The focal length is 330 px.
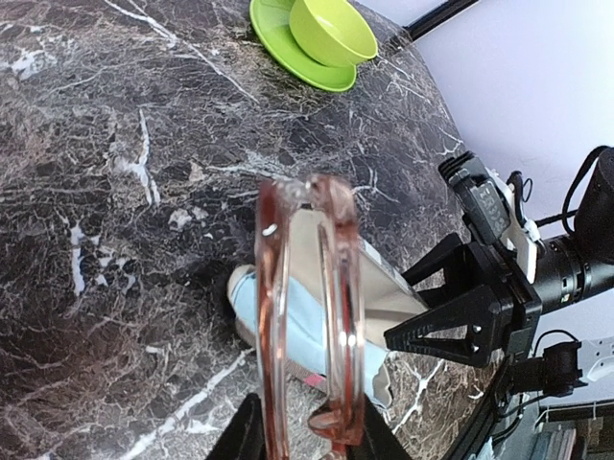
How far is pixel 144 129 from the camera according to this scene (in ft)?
0.650

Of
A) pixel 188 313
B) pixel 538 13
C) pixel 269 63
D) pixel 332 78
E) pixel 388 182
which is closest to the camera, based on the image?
pixel 188 313

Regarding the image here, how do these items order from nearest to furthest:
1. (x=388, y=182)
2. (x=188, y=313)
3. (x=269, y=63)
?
1. (x=188, y=313)
2. (x=269, y=63)
3. (x=388, y=182)

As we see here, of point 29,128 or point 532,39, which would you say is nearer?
point 29,128

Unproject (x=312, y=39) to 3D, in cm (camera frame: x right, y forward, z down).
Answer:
(1.4, 29.6, -19.5)

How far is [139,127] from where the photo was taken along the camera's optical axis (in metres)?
0.196

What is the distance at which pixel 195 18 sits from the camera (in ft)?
0.827

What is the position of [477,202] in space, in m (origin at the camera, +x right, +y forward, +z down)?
(0.097, 0.161, -0.016)

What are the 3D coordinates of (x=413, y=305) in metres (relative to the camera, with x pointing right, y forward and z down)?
(0.079, 0.214, 0.051)

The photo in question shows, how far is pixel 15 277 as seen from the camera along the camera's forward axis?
0.417 ft

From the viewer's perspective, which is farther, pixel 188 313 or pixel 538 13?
pixel 538 13

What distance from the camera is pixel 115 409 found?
0.465ft

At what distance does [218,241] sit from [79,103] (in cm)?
13.4

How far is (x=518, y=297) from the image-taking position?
16.8 cm

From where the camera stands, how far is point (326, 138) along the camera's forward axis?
31.6cm

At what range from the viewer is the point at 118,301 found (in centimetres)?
16.2

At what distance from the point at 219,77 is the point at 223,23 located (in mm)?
77

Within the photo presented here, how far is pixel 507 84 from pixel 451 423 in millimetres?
669

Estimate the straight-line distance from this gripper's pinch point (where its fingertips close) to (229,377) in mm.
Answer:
114

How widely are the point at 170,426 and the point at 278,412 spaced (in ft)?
0.405

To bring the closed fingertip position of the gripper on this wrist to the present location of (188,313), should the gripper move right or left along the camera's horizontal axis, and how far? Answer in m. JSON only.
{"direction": "left", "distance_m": 0.069}

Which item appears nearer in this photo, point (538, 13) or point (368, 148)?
point (368, 148)

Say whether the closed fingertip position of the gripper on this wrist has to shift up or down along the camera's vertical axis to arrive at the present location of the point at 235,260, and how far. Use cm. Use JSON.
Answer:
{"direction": "up", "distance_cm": 3.5}

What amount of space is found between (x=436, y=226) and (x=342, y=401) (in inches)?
15.29

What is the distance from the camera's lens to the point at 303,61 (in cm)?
32.1

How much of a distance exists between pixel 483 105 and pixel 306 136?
562mm

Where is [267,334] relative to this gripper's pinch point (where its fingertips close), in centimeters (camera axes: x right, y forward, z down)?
(-1.0, -1.3, -2.8)
